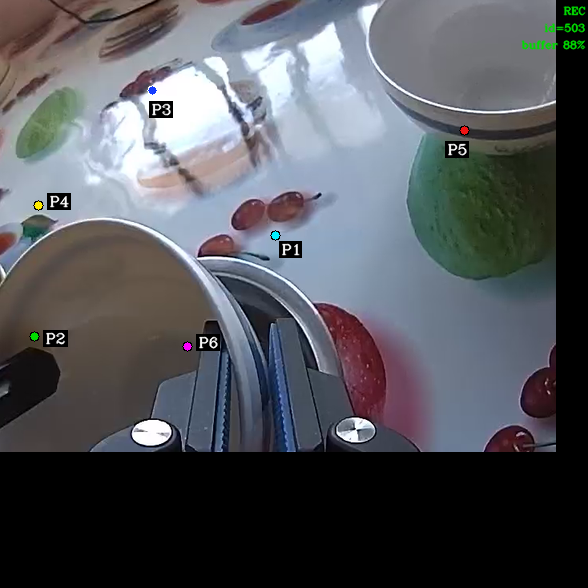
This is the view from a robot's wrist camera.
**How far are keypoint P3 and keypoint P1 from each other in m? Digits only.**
0.191

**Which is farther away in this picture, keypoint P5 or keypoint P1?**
keypoint P1

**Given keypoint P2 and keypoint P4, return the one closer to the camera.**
keypoint P2

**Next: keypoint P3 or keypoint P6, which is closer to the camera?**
keypoint P6

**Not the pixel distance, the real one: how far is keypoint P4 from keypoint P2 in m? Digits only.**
0.219

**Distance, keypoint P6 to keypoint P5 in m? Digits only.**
0.122

